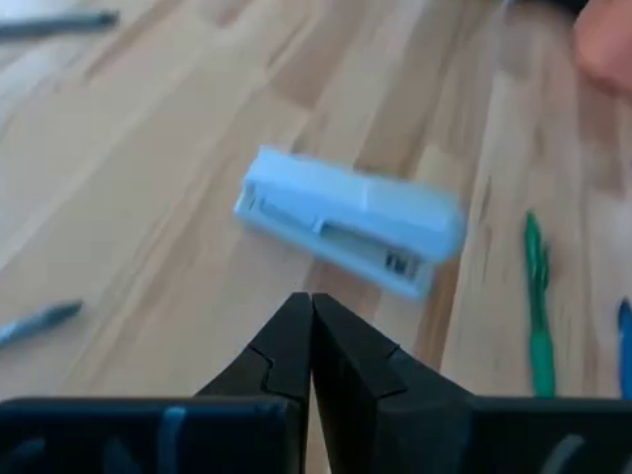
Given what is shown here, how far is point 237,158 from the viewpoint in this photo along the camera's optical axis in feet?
0.876

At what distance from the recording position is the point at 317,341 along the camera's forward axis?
87 millimetres

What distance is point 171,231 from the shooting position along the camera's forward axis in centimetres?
22.7

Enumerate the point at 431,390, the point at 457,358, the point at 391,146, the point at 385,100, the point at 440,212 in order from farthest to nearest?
the point at 385,100, the point at 391,146, the point at 457,358, the point at 440,212, the point at 431,390

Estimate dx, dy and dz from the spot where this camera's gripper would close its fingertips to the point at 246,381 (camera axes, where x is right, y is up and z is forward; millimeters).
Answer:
(-10, -1, -48)

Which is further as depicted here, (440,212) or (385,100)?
(385,100)

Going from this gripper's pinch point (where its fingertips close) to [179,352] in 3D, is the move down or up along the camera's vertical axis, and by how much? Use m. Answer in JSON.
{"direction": "down", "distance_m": 0.034}

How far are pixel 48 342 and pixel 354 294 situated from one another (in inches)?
6.13

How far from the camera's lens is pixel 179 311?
20.6 centimetres

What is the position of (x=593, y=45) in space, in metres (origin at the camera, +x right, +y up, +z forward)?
(0.280, 0.195, 0.458)

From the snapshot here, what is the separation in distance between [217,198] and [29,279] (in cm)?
10.6

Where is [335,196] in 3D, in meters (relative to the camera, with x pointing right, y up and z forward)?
(0.009, 0.020, 0.218)

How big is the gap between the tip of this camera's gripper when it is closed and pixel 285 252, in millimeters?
135

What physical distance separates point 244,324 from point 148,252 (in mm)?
63

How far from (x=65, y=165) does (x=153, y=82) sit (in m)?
0.088

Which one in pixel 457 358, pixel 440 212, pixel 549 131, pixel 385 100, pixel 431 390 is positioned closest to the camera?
pixel 431 390

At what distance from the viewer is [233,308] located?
8.50 inches

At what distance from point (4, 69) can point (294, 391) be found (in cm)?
29.2

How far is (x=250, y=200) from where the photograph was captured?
0.242 m

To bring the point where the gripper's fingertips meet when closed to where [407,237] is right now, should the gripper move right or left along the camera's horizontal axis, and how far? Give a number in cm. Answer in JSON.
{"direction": "right", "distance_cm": 4.6}

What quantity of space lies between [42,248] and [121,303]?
0.049 metres

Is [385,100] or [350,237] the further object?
[385,100]

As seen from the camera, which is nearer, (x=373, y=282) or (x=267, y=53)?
(x=373, y=282)

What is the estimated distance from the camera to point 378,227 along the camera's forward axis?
0.727 ft

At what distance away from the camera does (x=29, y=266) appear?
192 mm

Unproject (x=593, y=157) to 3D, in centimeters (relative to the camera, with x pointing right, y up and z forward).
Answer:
(24.2, 7.0, 39.5)

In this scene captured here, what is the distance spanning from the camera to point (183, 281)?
214 mm
